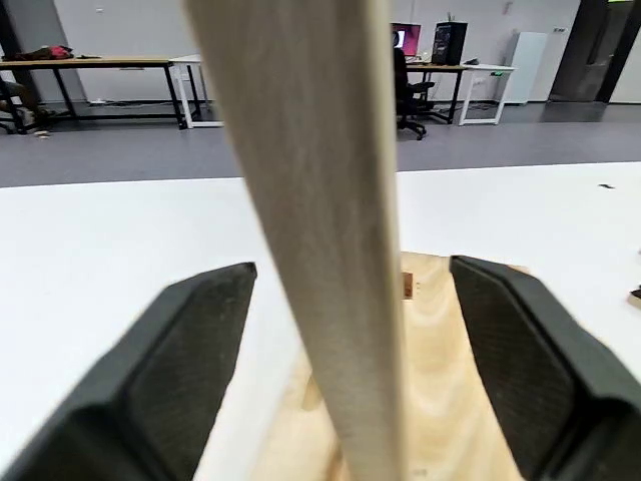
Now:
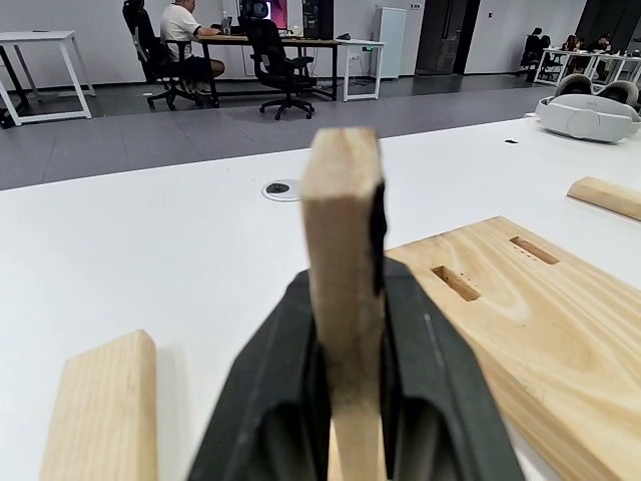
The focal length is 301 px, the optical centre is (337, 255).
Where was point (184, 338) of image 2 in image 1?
hidden
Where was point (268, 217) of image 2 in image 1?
hidden
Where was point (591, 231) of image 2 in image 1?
out of view
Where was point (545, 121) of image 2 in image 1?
out of view
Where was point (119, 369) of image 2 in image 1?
hidden
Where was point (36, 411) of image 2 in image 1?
hidden
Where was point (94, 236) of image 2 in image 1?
[210, 222]
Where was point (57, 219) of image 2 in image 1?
[191, 207]
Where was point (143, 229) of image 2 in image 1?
[240, 222]
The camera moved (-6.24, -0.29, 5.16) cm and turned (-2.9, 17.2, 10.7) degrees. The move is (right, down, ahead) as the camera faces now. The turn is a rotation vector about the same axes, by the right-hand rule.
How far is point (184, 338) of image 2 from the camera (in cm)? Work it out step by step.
Match in image 1: hidden, so can't triangulate
Depth by eye ≈ 19.8 cm
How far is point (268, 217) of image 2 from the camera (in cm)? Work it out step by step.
Match in image 1: hidden, so can't triangulate
Depth by eye ≈ 32.6 cm
